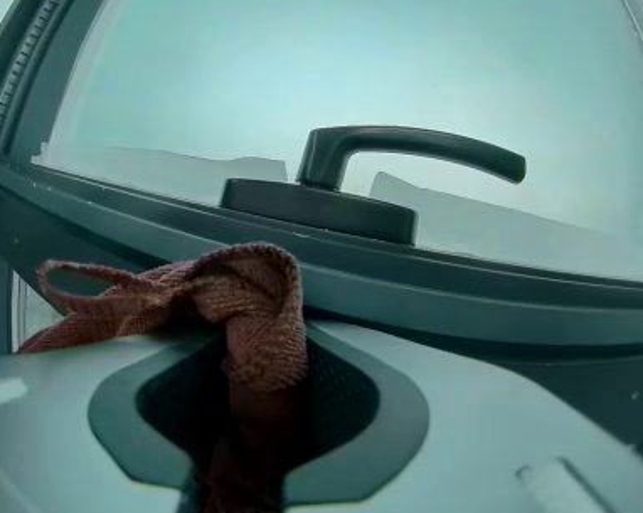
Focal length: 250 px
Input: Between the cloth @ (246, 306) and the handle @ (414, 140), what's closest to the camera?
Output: cloth
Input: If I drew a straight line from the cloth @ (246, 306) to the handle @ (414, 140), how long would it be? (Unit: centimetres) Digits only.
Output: 12.3
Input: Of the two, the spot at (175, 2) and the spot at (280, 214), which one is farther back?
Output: spot at (175, 2)
